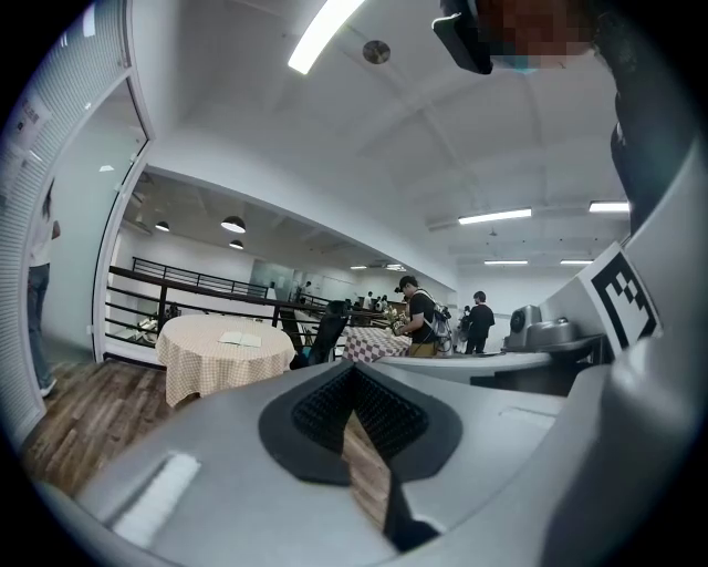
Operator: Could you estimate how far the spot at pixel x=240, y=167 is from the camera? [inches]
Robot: 69.0
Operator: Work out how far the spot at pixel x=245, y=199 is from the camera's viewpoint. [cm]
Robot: 194.8
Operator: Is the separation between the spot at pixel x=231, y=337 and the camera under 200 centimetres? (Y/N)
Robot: Y
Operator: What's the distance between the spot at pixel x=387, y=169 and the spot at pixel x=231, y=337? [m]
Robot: 3.832
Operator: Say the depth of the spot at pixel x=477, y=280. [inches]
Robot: 229.3
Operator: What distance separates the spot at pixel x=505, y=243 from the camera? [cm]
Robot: 422.6
